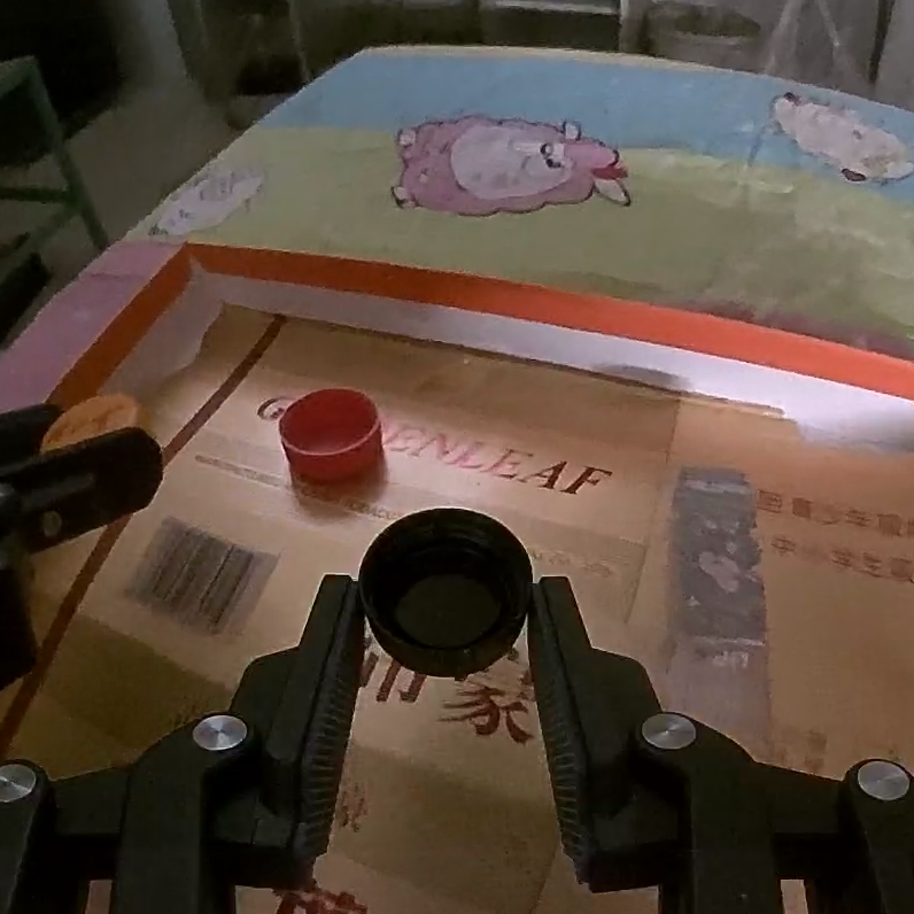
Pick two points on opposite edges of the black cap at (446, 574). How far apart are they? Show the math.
Actual span ≈ 2.9 cm
Endpoints: (446, 509), (446, 675)
Span in pixels = 675 - 509 = 166 px
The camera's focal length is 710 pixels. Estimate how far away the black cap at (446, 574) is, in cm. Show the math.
Distance = focal length · actual span / span in pixels = 710 · 2.9 / 166 = 12.4 cm
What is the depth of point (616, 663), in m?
0.09
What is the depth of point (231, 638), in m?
0.17
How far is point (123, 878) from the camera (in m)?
0.05
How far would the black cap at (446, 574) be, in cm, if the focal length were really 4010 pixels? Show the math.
Distance = focal length · actual span / span in pixels = 4010 · 2.9 / 166 = 70.1 cm
